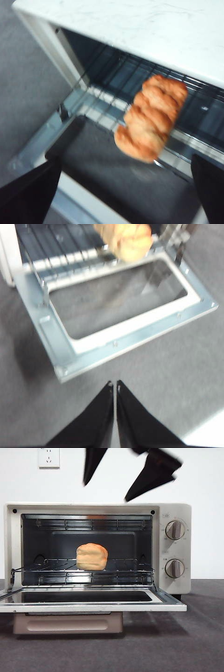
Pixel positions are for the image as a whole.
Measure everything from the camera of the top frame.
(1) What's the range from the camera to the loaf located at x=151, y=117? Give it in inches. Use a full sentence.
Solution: The camera sees the loaf located at x=151, y=117 at a depth of 8.8 in.
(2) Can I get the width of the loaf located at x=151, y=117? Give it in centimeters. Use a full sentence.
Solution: To grasp the loaf located at x=151, y=117, the gripper must open about 5.2 cm.
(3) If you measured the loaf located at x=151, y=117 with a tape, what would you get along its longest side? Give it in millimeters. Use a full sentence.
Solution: From one end to the other, the loaf located at x=151, y=117 is roughly 98 mm.
